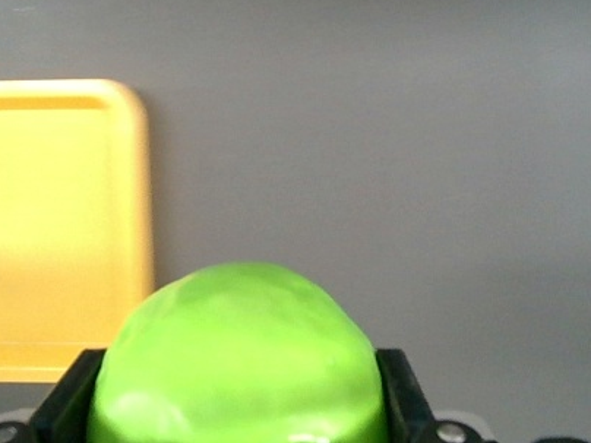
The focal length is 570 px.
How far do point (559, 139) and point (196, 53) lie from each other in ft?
1.066

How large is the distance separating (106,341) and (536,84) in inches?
17.54

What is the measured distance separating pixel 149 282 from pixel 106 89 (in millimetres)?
176

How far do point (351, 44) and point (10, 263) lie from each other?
1.192 feet

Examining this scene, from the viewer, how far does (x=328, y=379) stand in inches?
4.91

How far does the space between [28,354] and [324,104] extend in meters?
0.351

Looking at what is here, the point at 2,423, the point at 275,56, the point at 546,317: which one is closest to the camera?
the point at 2,423

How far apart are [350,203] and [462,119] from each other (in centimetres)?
12.2

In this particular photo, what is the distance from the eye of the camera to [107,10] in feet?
1.545

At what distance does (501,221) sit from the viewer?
1.674 ft

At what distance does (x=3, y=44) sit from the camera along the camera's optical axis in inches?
18.65

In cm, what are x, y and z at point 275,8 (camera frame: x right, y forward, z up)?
(-1.7, 47.4, 18.4)

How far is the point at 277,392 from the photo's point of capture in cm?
12.0

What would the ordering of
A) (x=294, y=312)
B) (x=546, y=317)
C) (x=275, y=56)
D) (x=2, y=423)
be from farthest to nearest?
(x=546, y=317) → (x=275, y=56) → (x=294, y=312) → (x=2, y=423)

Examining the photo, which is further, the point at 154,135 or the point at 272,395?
the point at 154,135

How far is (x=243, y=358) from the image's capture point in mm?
123

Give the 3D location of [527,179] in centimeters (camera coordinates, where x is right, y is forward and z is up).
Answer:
(20.3, 50.4, 3.8)

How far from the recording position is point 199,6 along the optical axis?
0.472 metres

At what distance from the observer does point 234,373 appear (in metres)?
0.121

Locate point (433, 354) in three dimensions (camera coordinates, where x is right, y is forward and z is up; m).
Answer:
(0.125, 0.530, -0.120)

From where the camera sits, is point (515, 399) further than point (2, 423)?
Yes

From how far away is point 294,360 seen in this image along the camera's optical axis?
0.411 feet

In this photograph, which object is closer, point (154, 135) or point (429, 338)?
point (154, 135)
